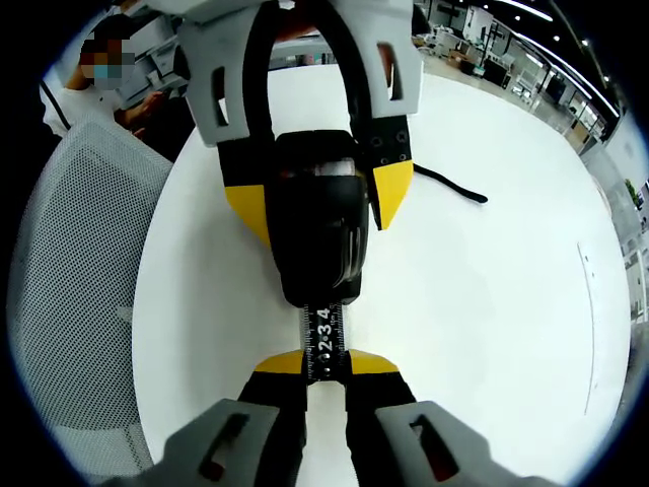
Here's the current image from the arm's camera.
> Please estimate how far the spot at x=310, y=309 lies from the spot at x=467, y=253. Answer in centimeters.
13.4 centimeters
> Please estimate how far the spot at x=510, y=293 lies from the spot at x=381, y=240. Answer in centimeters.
13.1 centimeters
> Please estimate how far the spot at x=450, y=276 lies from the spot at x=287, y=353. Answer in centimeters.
12.7 centimeters
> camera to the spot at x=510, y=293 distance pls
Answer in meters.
0.136 meters
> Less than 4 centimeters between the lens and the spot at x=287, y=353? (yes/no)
no
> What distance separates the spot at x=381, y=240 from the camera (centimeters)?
15.7 centimeters
